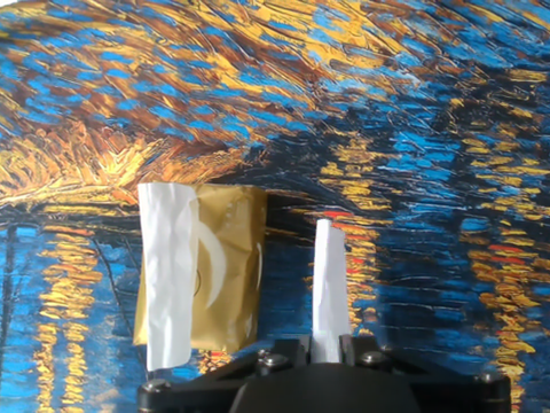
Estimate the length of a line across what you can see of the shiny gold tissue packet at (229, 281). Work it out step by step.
Actual span ≈ 12.8 cm
Edges: (229, 186), (229, 351)
Apparent span = 351 − 186 = 165 px
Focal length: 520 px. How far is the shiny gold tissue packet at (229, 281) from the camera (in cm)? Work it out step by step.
Depth = focal length × actual span ÷ apparent span = 520 × 12.8 ÷ 165 = 40.3 cm
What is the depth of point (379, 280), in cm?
44.2
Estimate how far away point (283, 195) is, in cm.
45.9
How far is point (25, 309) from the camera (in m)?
0.47
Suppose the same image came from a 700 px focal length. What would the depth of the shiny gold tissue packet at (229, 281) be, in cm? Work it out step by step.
Depth = focal length × actual span ÷ apparent span = 700 × 12.8 ÷ 165 = 54.3 cm
